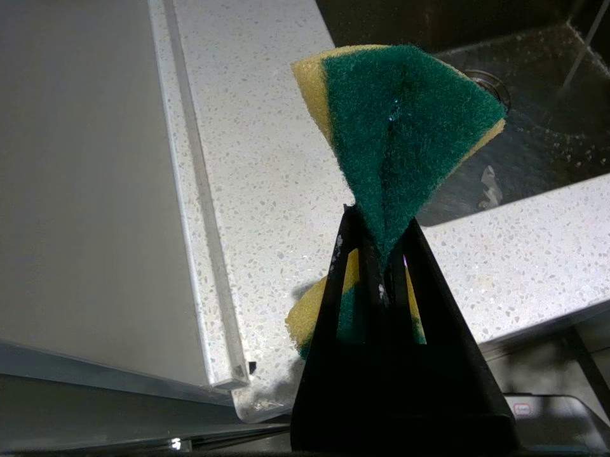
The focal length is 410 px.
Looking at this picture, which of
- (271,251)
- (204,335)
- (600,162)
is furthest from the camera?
(600,162)

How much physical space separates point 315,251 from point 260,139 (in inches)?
4.81

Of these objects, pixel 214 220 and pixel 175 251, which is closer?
pixel 175 251

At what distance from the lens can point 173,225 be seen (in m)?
0.287

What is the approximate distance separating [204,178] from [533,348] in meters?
1.028

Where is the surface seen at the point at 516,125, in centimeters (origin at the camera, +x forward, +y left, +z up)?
(63.3, -33.8, 16.5)

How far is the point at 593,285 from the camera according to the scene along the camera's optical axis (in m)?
0.309

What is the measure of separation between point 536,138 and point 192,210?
0.558 m

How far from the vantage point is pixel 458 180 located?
60.8 cm

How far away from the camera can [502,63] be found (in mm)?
681

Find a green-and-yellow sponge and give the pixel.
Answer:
(398, 127)

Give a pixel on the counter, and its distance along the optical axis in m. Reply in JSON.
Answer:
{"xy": [264, 165], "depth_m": 0.375}

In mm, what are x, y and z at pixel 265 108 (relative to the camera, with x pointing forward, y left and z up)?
(401, 36, 114)

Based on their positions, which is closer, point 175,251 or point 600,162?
point 175,251

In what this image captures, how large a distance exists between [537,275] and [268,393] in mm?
229

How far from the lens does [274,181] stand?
0.369 m

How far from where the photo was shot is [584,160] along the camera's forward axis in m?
0.597

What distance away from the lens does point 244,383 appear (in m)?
0.283

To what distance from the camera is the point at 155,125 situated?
1.027ft
